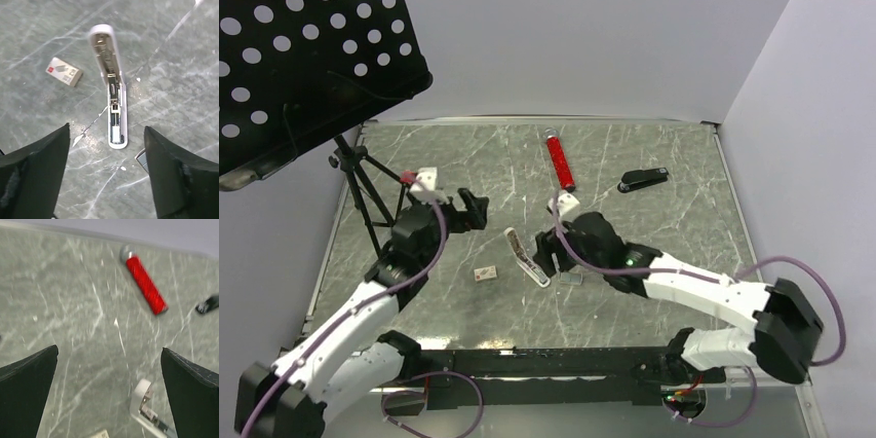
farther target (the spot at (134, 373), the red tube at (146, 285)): red tube at (146, 285)
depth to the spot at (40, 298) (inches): 15.7
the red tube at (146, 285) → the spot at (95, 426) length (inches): 14.0
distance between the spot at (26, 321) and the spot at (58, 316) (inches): 2.5
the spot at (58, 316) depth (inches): 15.4
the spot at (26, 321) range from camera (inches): 14.4
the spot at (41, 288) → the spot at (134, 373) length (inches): 11.2
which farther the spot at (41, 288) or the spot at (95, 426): spot at (41, 288)
